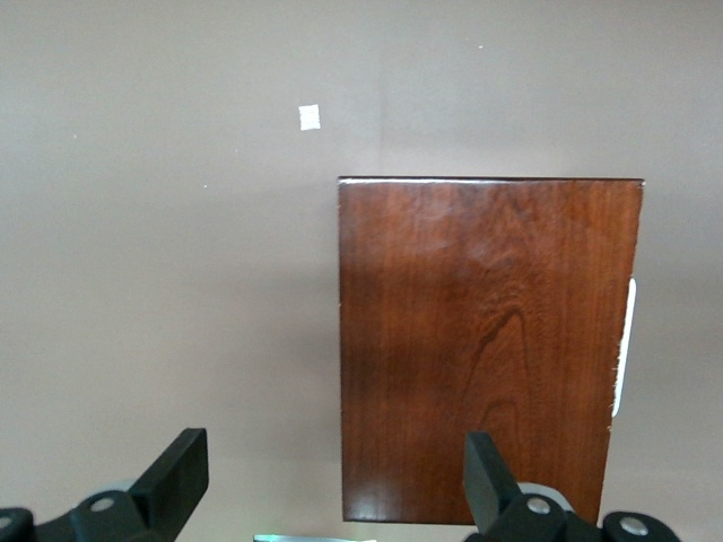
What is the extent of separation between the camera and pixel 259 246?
1.958 ft

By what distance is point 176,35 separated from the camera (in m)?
0.544

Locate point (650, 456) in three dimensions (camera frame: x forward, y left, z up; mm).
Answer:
(640, -420, -267)

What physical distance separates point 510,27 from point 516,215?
300 millimetres

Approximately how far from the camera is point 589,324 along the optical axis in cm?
38.7

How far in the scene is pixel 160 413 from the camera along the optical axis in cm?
65.8

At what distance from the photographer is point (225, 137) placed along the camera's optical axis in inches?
22.35

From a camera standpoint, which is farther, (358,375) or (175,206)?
(175,206)

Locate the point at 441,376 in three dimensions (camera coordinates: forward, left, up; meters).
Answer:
(0.402, -0.070, -0.093)

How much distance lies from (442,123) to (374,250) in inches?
10.22

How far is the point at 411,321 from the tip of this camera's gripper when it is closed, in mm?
235

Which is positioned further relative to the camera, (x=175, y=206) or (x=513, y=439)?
(x=175, y=206)

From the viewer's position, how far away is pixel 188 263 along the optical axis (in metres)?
0.606

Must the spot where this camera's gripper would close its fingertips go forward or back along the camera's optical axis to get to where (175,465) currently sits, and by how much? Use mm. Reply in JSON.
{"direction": "back", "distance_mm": 37}

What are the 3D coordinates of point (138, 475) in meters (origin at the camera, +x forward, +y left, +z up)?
(0.682, 0.356, -0.315)

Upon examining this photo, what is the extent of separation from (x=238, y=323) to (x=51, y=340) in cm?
28.5

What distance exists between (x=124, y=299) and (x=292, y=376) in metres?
0.263

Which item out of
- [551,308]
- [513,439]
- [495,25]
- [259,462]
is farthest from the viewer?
[259,462]

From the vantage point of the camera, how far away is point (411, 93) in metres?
0.547

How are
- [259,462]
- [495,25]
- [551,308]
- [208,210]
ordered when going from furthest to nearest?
[259,462] > [208,210] > [495,25] > [551,308]

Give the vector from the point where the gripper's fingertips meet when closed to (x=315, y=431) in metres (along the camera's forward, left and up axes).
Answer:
(0.489, 0.063, -0.171)

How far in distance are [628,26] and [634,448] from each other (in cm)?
57.2

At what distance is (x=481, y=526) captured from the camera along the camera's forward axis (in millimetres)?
129

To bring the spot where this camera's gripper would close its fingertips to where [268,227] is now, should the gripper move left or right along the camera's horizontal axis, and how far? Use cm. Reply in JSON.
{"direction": "left", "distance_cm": 12.0}

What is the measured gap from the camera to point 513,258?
0.377 m

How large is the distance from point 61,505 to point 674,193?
1019 millimetres

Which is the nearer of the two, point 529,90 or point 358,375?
point 358,375
